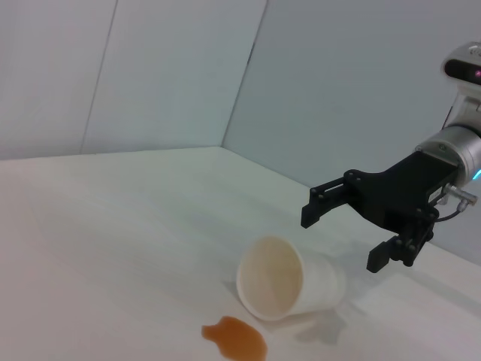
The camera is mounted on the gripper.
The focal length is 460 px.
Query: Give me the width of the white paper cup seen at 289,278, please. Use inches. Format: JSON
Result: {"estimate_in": 2.5}
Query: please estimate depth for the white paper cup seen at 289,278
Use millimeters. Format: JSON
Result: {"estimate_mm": 401}
